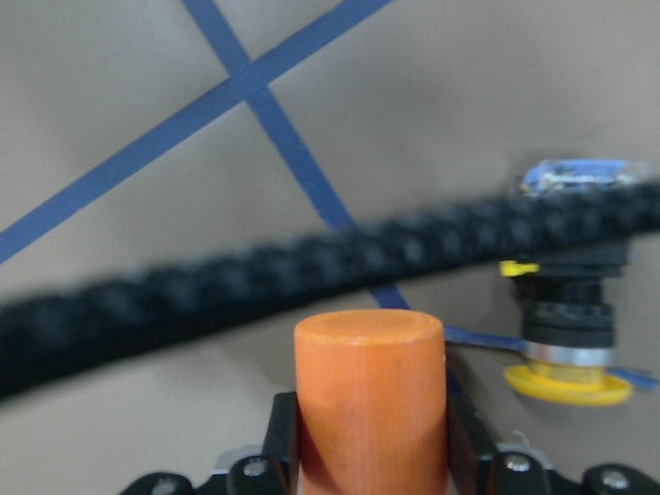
The z-distance from the camera to the surface at (151,305) is seven inches.
From the lens, the surface at (289,353) is about seven inches away.
The distance from the camera to the surface at (308,24) is seven inches.
The camera's distance to the surface at (240,165) comes out to seven inches.
The camera's distance to the surface at (597,32) comes out to seven inches.
